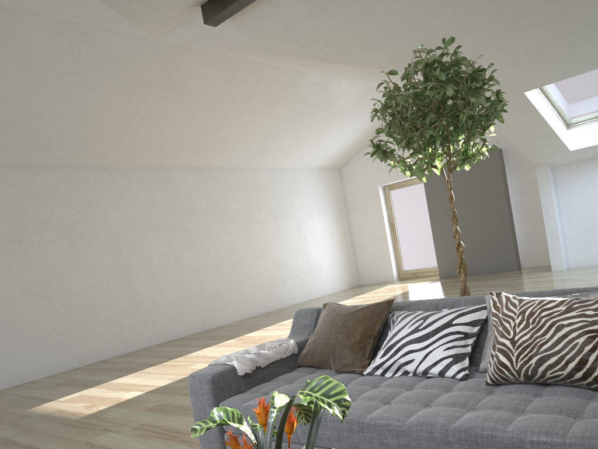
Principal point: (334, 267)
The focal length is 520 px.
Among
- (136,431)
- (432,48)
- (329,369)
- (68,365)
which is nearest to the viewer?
(329,369)

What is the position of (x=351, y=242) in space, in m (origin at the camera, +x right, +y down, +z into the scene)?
(0.40, -0.58, 12.12)

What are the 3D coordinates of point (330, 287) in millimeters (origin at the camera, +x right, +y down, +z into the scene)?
(-102, 446, 11358)

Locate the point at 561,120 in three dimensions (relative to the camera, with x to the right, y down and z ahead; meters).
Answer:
(3.30, -2.14, 7.54)

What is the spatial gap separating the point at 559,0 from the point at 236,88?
4334 millimetres

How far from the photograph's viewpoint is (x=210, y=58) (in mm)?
6604

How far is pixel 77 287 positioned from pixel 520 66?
252 inches

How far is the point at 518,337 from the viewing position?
190cm

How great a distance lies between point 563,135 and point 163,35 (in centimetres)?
560

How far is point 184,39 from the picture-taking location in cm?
586

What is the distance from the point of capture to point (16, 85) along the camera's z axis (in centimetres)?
557

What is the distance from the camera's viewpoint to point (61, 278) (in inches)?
279

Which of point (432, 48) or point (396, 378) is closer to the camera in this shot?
point (396, 378)

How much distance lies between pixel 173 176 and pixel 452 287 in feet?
16.4

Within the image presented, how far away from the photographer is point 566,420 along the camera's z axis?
155 cm

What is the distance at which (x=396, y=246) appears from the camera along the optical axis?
1161cm

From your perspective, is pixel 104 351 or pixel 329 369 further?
pixel 104 351

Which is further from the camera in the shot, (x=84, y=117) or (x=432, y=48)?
(x=84, y=117)

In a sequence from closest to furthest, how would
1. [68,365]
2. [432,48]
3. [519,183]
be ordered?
[432,48]
[68,365]
[519,183]

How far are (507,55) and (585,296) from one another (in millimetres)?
4609

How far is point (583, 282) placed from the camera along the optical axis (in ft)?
22.0

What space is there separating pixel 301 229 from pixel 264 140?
2.27 metres

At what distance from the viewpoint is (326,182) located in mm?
11656
